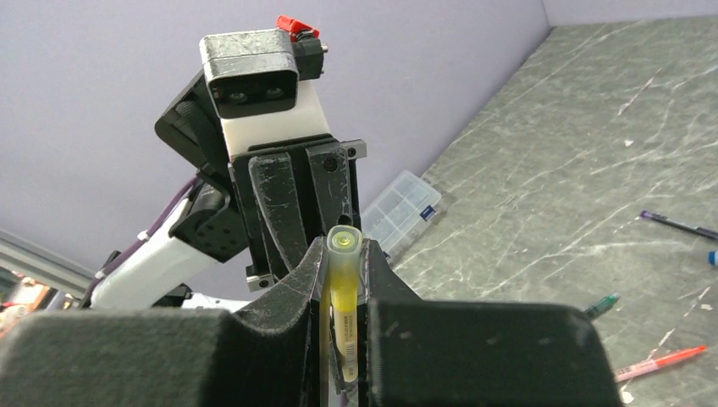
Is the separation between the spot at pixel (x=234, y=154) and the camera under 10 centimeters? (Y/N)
N

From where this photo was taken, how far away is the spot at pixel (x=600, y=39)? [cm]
70.8

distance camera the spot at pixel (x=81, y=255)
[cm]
59.8

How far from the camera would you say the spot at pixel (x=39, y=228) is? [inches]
22.1

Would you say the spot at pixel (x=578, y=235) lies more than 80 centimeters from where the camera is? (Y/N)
N

